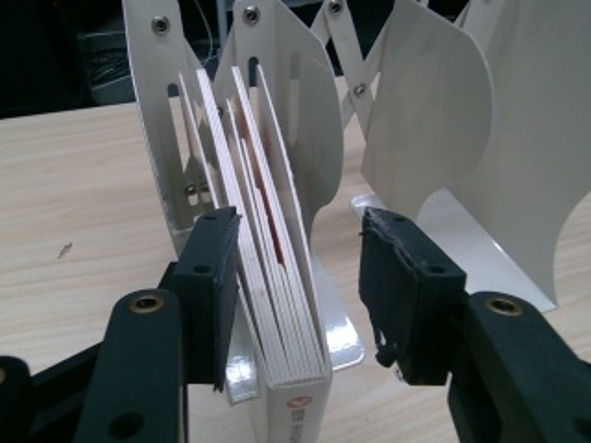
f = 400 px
<question>Is the rack at pixel (429,120) set back farther from the camera than the book at pixel (281,305)?
a. Yes
b. No</question>
<answer>a. Yes</answer>
<question>Camera-to-spot at (74,183) range?
a. 0.34 meters
b. 0.19 meters</question>
<answer>a. 0.34 meters</answer>
<question>Which is the closer of the two, the spot at (514,323) or the spot at (562,144)?
a. the spot at (514,323)
b. the spot at (562,144)</question>
<answer>a. the spot at (514,323)</answer>
<question>How far is the spot at (405,146) from where the picture was taken?
a. 0.13 meters
b. 0.18 meters
c. 0.26 meters</question>
<answer>c. 0.26 meters</answer>
